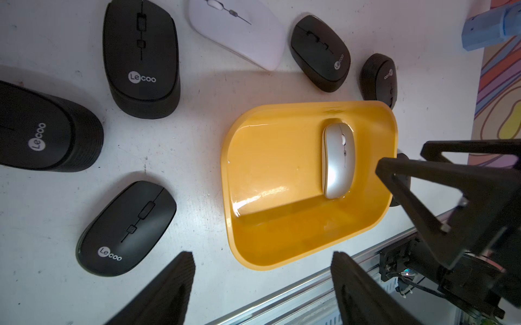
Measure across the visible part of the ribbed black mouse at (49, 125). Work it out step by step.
Physical span ≈ 5.5 cm
Edges: (44, 170), (53, 96)
Apparent span = √((53 − 44)² + (170 − 96)²) = 75 px
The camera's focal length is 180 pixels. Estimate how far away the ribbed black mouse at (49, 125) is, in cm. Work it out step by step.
Depth = focal length × physical span ÷ apparent span = 180 × 5.5 ÷ 75 = 13.2 cm
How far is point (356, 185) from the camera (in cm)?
30.1
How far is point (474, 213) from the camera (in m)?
0.114
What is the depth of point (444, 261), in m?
0.128
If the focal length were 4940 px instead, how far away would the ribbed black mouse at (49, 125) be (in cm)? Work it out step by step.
Depth = focal length × physical span ÷ apparent span = 4940 × 5.5 ÷ 75 = 362.3 cm
